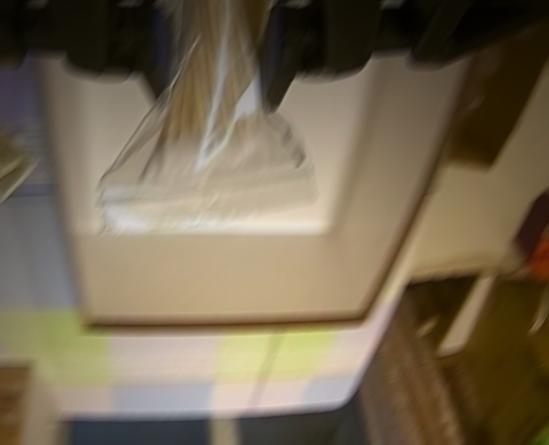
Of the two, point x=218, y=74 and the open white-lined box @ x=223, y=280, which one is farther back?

the open white-lined box @ x=223, y=280

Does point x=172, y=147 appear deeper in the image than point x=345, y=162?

no

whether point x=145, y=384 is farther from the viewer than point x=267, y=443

no

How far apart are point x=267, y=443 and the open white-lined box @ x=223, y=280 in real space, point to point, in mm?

around 1629 mm

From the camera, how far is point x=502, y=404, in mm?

around 1143 mm

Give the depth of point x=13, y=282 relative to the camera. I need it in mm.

around 455 mm

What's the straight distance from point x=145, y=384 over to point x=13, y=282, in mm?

around 228 mm

